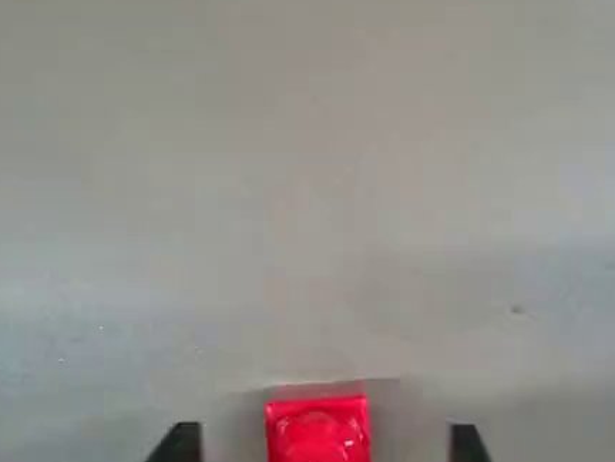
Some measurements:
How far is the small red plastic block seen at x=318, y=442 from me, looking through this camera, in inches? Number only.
6.2
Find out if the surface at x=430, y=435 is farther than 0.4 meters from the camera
no
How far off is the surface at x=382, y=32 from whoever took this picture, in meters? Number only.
0.222
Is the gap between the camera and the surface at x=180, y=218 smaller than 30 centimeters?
yes
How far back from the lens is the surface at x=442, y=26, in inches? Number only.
8.7
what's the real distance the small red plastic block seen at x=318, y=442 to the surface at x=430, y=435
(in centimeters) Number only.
5.9
